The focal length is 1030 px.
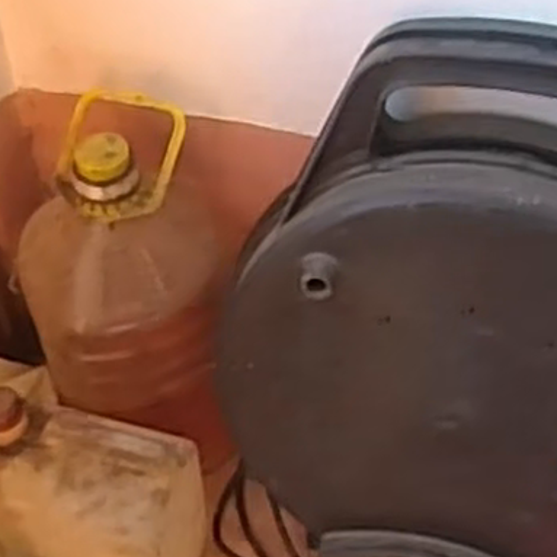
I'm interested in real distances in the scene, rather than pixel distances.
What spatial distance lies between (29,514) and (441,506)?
0.299 m

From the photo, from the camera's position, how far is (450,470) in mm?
748

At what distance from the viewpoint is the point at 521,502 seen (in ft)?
2.438

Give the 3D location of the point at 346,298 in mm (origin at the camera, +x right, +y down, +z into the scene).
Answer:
(45, 13, 691)

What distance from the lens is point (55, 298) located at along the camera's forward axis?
30.41 inches

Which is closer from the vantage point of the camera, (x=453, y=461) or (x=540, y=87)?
(x=540, y=87)

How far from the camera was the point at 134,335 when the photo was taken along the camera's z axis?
78.9 cm

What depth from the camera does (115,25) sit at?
0.771 metres

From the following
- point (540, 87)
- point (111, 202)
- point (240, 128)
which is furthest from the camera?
point (240, 128)

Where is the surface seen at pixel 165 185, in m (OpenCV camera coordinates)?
(-0.083, -0.068, 0.747)

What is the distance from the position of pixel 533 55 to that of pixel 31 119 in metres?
0.431

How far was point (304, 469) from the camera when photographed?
0.787 m

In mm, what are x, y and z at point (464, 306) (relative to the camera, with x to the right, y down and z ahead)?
(118, 17, 662)

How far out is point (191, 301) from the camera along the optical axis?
0.777 metres

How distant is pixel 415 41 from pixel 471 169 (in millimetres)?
88

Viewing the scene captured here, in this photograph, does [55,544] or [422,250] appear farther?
[55,544]

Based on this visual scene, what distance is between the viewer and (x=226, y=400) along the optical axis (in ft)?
2.513

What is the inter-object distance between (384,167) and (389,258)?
0.060 m

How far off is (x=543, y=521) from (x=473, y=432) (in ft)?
0.281

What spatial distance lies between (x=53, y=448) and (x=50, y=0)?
13.07 inches

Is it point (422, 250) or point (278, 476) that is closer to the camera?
point (422, 250)

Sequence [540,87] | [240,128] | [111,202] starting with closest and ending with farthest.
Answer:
[540,87] < [111,202] < [240,128]

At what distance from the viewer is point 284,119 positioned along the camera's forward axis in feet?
2.595
